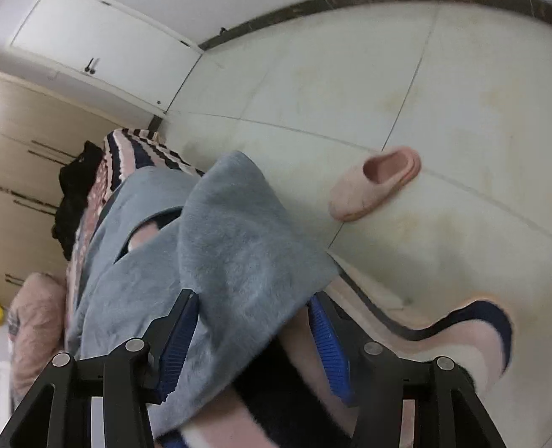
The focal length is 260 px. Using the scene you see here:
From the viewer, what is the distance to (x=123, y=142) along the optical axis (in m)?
0.669

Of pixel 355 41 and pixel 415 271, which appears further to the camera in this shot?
pixel 355 41

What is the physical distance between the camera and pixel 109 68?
1791 mm

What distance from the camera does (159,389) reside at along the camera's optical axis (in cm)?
5.6

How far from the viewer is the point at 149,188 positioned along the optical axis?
281mm

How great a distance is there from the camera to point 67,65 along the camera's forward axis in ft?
4.908

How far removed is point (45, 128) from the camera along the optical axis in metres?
1.280

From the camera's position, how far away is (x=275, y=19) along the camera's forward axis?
1.284 metres

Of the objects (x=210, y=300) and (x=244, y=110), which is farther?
(x=244, y=110)

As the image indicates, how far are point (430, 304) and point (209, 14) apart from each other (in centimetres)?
224.8

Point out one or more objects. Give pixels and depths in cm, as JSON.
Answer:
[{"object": "pink slipper", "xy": [373, 184], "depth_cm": 56.4}]

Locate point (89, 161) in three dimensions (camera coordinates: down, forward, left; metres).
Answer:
(-0.249, 0.794, 0.712)

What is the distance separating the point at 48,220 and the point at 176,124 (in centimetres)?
137.3

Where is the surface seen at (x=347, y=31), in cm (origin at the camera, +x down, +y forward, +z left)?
(-83.7, 87.3, -33.6)

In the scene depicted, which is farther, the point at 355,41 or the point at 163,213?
the point at 355,41

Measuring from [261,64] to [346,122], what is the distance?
82.5 cm

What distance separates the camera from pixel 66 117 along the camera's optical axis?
1366 millimetres

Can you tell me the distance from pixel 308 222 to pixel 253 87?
2.933ft
